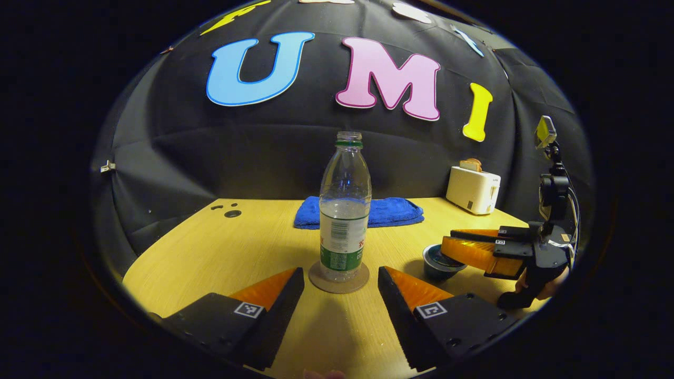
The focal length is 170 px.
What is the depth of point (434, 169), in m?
0.548
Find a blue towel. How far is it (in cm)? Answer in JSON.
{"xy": [394, 212], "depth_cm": 44.1}
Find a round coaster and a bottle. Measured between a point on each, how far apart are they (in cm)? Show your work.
Round coaster: at (333, 287), depth ≈ 20.7 cm
Bottle: at (345, 186), depth ≈ 17.5 cm
Difference in the image plane ≈ 16.4 cm
Depth difference = 20.7 - 17.5 = 3.2 cm
Distance = √(difference in the image plane² + depth difference²) = √(16.4² + 3.2²) = 16.7 cm
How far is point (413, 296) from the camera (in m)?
0.088
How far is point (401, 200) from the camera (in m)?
0.506
